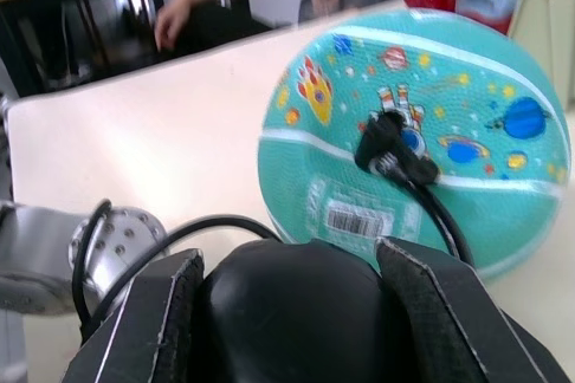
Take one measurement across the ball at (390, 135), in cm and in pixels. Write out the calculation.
True span ≈ 15.7 cm
Edge pixels: (265, 121), (569, 157)
Span in pixels = √((569 - 265)² + (157 - 121)²) = 306 px
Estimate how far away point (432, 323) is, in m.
0.068
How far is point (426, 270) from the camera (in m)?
0.073
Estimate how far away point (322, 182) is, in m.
0.235
